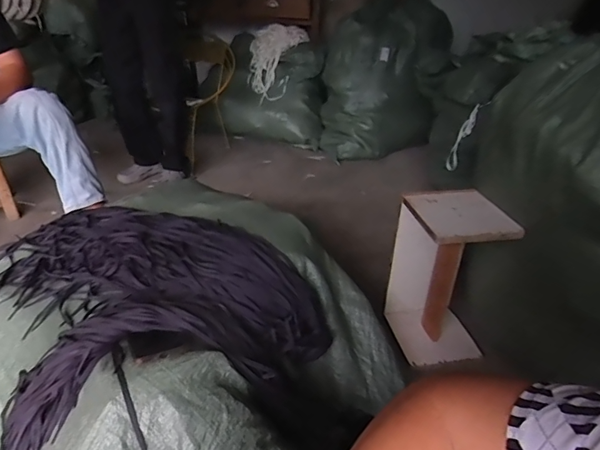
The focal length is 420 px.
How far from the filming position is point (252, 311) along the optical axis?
2.592ft

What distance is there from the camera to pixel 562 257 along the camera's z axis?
2.702ft

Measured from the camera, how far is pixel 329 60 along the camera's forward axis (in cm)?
254.2

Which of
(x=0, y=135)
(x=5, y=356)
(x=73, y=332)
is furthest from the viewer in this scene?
(x=0, y=135)

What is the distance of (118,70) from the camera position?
76.36 inches

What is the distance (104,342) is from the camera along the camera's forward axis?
0.657 metres

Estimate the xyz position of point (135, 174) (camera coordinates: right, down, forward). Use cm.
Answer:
(-84.5, -26.1, 214.5)

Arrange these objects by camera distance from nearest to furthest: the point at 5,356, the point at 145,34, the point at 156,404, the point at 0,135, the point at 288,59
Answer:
1. the point at 156,404
2. the point at 5,356
3. the point at 0,135
4. the point at 145,34
5. the point at 288,59

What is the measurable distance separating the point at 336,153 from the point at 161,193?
5.605ft

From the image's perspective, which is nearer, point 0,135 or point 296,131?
point 0,135

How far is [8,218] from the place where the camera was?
1736mm

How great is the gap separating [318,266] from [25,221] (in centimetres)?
144.0

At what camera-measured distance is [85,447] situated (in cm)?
55.4

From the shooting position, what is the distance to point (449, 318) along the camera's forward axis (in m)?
1.320

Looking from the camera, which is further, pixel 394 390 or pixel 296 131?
pixel 296 131

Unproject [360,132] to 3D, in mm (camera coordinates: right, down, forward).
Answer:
(404, -615, 2772)

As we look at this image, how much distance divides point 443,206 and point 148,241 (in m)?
0.732

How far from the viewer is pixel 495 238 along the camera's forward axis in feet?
3.142

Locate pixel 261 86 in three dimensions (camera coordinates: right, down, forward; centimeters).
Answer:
(-24.8, -89.8, 271.2)

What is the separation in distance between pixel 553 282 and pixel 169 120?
69.35 inches

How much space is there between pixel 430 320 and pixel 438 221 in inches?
12.67

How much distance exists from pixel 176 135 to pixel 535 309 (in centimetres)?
173.1

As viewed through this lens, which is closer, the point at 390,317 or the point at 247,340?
the point at 247,340
